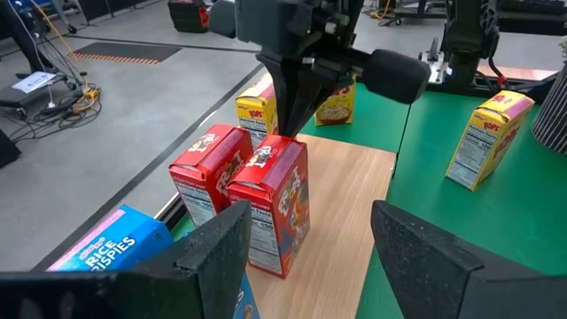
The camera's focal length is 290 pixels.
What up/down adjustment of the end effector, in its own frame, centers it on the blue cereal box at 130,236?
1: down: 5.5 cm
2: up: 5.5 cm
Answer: 1
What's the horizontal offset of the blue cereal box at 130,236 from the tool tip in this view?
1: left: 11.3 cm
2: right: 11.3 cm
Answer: 1
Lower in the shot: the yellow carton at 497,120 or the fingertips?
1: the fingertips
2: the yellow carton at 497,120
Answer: 1
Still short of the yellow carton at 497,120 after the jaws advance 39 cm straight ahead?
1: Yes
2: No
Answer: 2
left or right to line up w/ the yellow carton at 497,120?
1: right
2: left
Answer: 1
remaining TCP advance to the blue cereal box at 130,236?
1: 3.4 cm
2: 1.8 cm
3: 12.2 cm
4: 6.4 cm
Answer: 4
